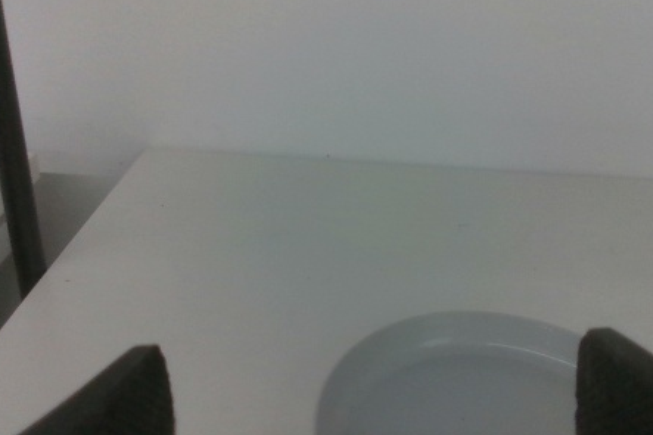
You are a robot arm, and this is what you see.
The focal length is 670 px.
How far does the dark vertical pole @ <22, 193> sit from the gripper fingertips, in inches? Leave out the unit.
14.5
